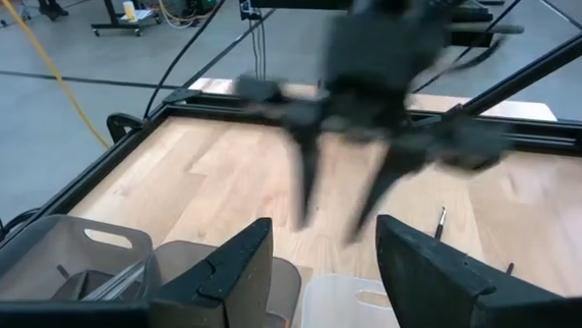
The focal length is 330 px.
Of the two, the surface at (441, 186) and the surface at (443, 302), the one nearest the camera is the surface at (443, 302).
Looking through the camera, the surface at (139, 26) is about 429.5 cm away.
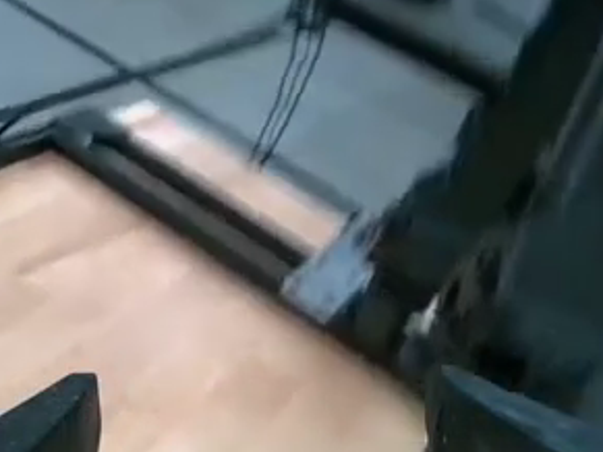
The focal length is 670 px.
Of the two, the surface at (427, 104) and the surface at (220, 432), the one nearest the camera is the surface at (220, 432).
Looking through the camera, the surface at (266, 98) is about 315.5 cm away.
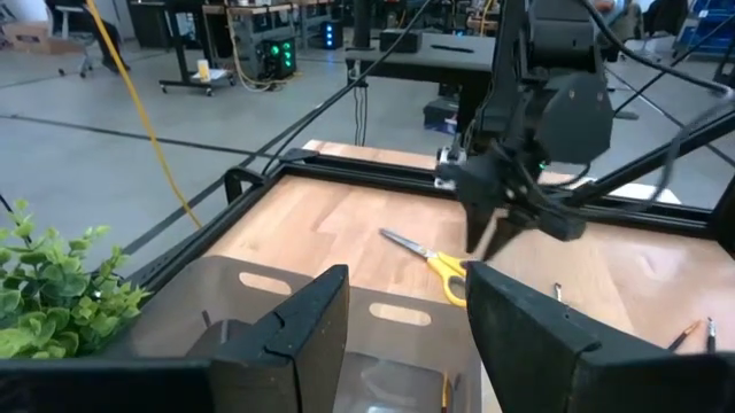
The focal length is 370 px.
Of the two, the surface at (68, 176) and the surface at (115, 134), the one nearest the camera is the surface at (68, 176).
Looking through the camera, the surface at (7, 153) is about 278.2 cm away.
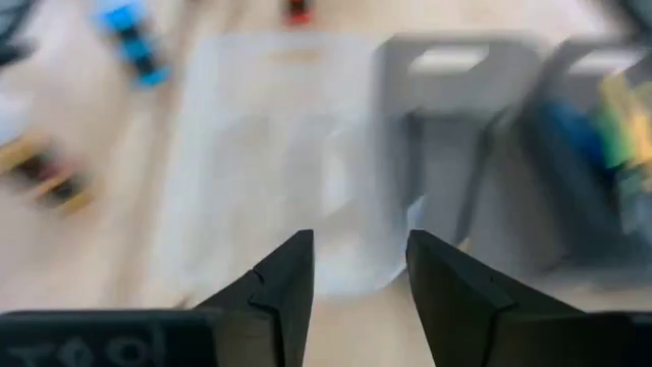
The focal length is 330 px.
Of the two, the surface at (282, 102) and the surface at (277, 257), the one nearest the camera is the surface at (277, 257).
Looking through the camera, the surface at (587, 72) is about 30.5 cm away.
